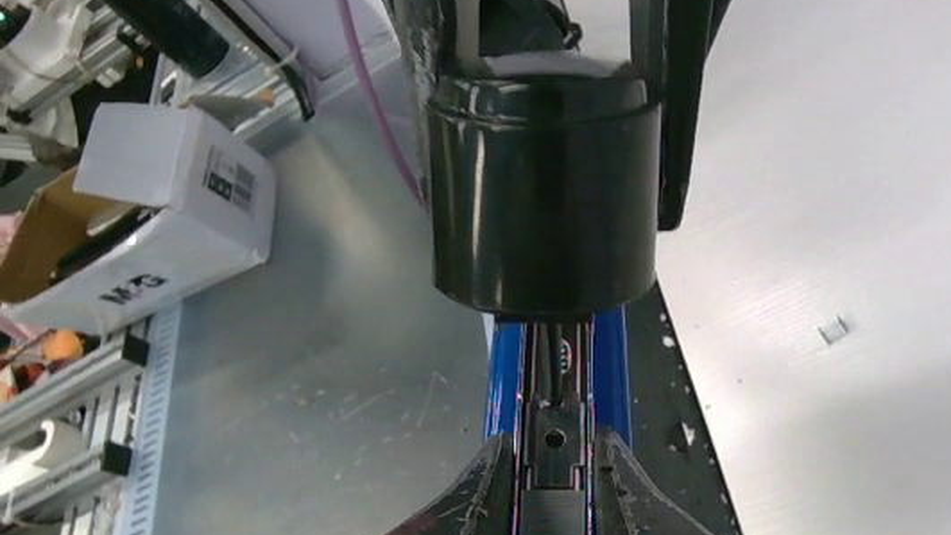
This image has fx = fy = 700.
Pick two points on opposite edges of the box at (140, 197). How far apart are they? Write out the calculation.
True size ≈ 21.7 cm
Edges: (129, 322), (149, 105)
Size in the image = √((149 - 129)² + (322 - 105)²) = 218 px
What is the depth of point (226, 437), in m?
0.59
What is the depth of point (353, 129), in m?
0.71
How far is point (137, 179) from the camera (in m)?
0.59
